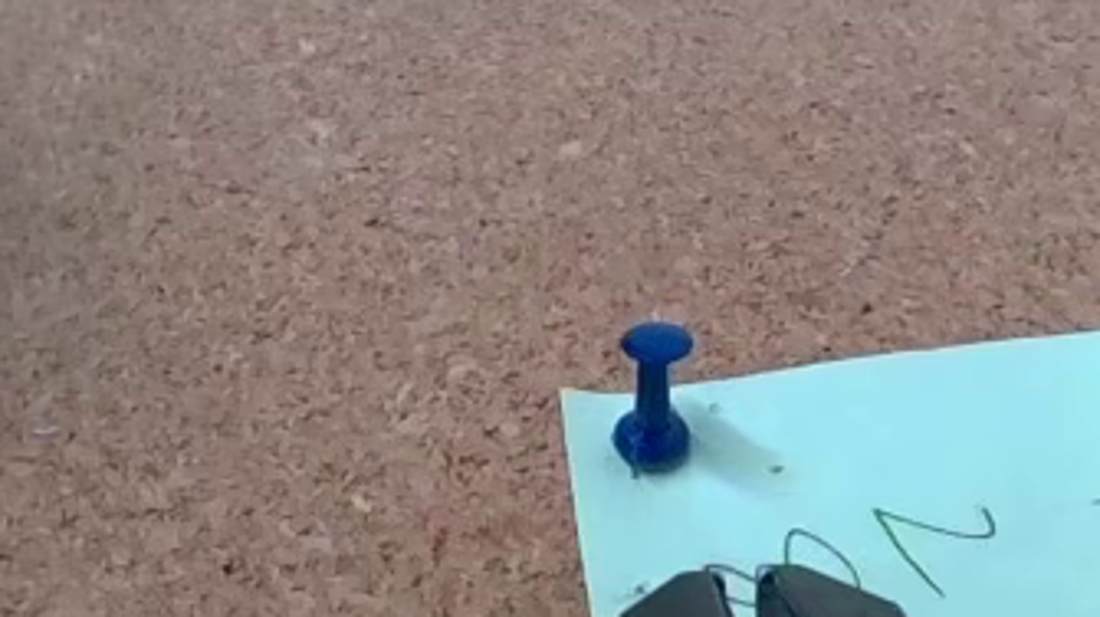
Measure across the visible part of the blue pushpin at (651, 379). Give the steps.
Real size ~ 1.5 cm
Edges: (649, 474), (653, 323)
Size in the image = sqrt((653 - 649)**2 + (474 - 323)**2) = 151 px
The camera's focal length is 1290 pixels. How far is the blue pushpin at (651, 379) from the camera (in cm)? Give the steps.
Depth = focal length * real size / size in the image = 1290 * 1.5 / 151 = 12.8 cm
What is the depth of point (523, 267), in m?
0.152
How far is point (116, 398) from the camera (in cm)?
14.1
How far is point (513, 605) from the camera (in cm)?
11.7
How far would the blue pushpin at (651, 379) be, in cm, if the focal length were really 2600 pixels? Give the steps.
Depth = focal length * real size / size in the image = 2600 * 1.5 / 151 = 25.8 cm
